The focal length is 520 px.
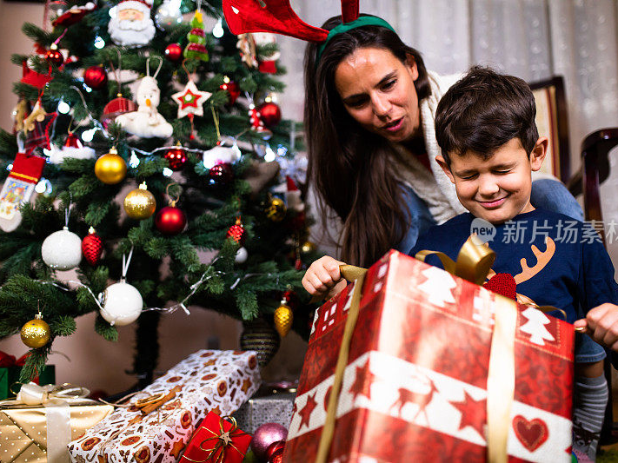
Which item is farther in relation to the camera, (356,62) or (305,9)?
(305,9)

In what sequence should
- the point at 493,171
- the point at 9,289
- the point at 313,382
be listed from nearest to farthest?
the point at 313,382 < the point at 493,171 < the point at 9,289

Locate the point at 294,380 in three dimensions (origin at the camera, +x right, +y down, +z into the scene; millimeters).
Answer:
(-55, 553, 1932)

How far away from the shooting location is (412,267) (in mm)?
586

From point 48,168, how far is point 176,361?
36.8 inches

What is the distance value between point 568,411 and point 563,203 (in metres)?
0.66

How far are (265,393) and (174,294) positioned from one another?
381 millimetres

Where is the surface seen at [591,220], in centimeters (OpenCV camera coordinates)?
(70, -3, 127)

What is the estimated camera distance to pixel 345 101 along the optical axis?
1297 mm

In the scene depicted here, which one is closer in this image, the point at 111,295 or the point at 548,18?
the point at 111,295

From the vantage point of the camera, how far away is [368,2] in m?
2.12

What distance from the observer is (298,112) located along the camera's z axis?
214cm

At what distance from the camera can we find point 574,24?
2.06 meters

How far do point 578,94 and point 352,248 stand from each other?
1.31 meters

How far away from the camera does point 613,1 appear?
2013mm

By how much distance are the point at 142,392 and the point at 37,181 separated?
2.03 feet

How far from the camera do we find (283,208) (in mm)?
1548

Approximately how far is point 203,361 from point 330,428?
0.77 meters

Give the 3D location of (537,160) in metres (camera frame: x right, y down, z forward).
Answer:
(0.42, -0.13, 0.94)

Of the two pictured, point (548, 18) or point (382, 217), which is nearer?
point (382, 217)

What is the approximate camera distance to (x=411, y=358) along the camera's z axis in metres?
0.55

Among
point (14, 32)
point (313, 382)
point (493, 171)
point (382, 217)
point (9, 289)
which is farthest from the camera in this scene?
point (14, 32)

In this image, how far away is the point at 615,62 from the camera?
2012mm
